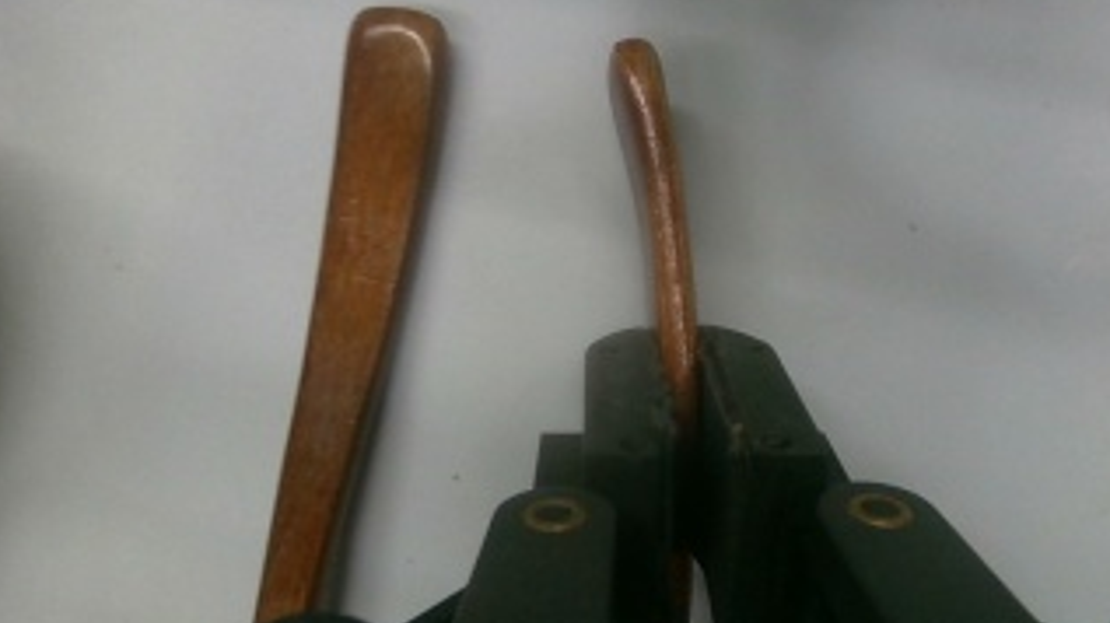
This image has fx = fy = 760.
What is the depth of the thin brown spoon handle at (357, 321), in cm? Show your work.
Actual span ≈ 1.2 cm
Edge pixels: (314, 315), (390, 327)
Apparent span = √((390 - 314)² + (327 - 315)²) = 77 px
Distance from the camera = focal length · actual span / apparent span = 760 · 1.2 / 77 = 11.8 cm
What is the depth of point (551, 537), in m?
0.07
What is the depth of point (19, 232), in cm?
13.1
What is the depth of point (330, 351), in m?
0.12
